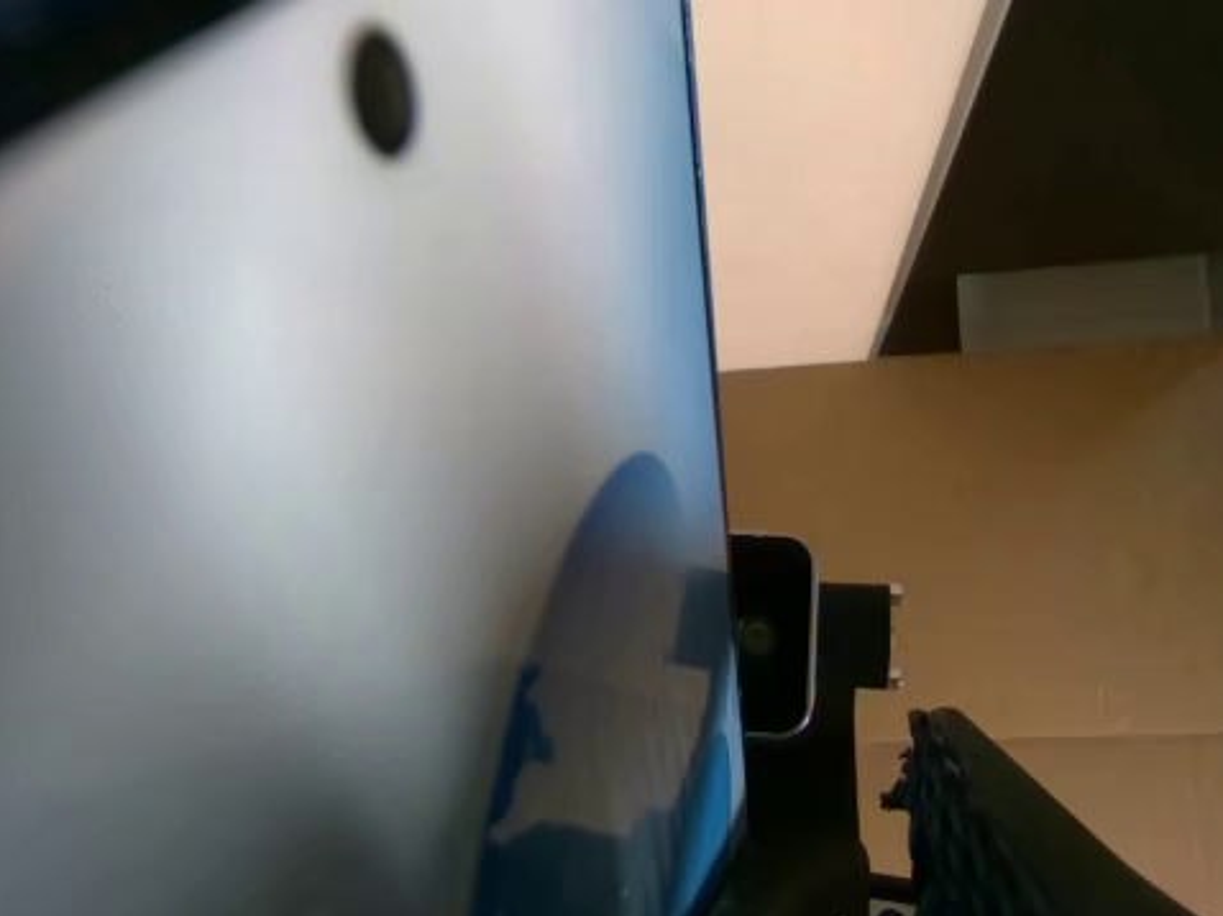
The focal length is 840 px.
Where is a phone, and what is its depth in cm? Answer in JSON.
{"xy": [773, 564], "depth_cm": 18.3}
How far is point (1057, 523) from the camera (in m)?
0.847
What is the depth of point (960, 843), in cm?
8.0
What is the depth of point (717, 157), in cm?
44.3
